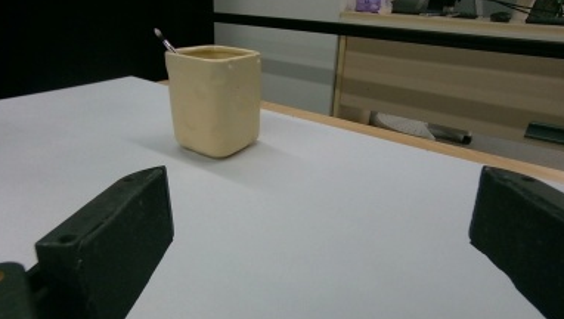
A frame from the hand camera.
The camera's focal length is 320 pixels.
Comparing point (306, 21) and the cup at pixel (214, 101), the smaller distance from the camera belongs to the cup at pixel (214, 101).
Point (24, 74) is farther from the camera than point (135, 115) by 62.1 cm.
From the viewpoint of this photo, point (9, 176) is 31.2 cm away.
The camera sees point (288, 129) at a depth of 45.0 cm.
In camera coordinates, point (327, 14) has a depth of 138.1 cm.
